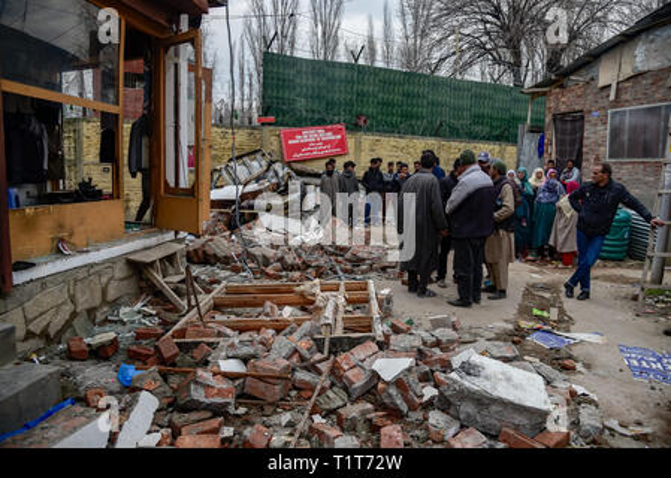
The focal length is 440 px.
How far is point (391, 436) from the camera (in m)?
2.795
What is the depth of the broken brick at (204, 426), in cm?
280.9
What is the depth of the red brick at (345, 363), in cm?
346.0
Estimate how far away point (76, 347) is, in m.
3.785
